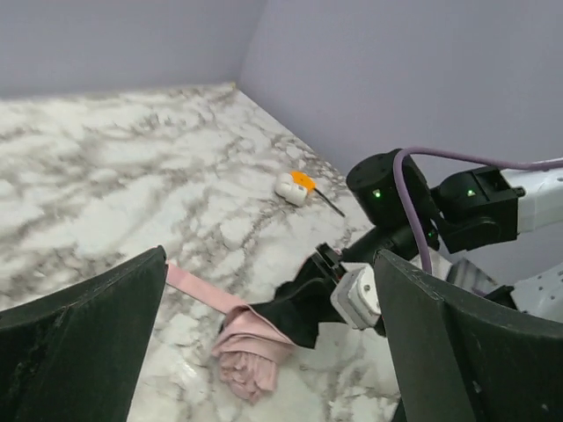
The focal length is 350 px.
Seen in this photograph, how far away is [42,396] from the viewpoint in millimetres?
74

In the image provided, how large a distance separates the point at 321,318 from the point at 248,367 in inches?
4.03

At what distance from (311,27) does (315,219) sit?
1.528 feet

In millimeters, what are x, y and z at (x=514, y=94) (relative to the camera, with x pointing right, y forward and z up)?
(431, 638, 226)

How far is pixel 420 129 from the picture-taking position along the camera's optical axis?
74.7 cm

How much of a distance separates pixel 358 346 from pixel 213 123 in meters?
0.53

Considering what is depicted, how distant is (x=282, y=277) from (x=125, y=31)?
0.51m

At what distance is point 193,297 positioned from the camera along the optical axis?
42.8cm

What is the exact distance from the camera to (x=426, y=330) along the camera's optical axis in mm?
96

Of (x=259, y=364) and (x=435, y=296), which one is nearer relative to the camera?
(x=435, y=296)

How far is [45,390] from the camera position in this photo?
0.07m

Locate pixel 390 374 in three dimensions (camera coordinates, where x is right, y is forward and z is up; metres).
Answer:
(0.149, 0.478, -0.222)

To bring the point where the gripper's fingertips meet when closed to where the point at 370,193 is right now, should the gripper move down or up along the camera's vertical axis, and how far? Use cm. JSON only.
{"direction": "up", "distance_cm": 4.0}

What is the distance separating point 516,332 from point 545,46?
2.433 ft

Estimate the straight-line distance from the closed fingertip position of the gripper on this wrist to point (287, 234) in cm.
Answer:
44.4

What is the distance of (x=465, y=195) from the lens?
357 mm

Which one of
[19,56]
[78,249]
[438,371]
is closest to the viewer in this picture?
[438,371]

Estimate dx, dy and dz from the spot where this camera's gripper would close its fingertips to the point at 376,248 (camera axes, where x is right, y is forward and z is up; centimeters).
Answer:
(10.9, 23.5, -1.8)

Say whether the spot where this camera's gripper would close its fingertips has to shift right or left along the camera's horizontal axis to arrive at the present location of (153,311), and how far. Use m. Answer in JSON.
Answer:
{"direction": "left", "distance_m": 0.045}

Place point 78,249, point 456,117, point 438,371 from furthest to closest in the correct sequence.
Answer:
point 456,117, point 78,249, point 438,371

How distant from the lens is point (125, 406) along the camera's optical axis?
0.11 meters

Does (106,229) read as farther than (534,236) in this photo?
No

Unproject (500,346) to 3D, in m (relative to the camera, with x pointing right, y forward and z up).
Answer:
(0.040, 0.063, -0.024)

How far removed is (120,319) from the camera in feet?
0.35

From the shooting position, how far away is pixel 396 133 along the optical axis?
2.542 ft

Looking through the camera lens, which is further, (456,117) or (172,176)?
(456,117)

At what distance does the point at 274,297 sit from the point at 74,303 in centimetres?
37.8
